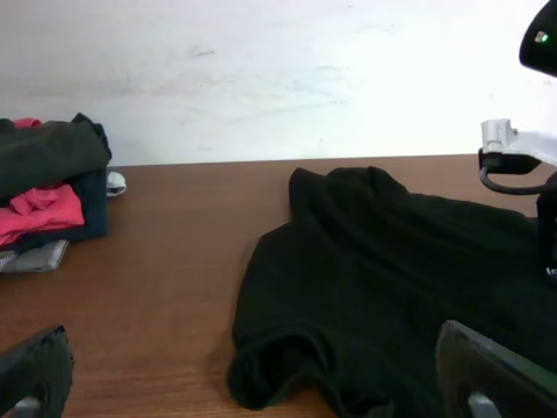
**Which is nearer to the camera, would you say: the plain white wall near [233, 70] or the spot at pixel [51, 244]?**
The spot at pixel [51, 244] is closer.

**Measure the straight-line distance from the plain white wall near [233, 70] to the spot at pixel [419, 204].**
Estimated: 0.323 metres.

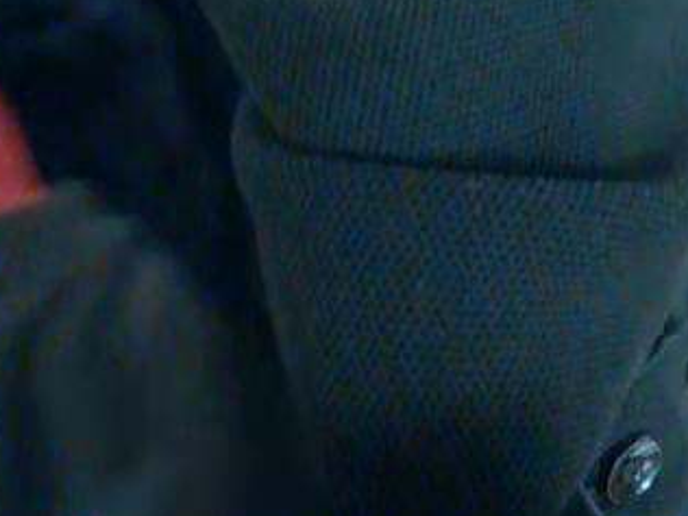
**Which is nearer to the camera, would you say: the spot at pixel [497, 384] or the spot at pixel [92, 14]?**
The spot at pixel [497, 384] is closer.

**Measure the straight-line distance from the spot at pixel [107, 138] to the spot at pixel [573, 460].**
Estimated: 0.162 metres.

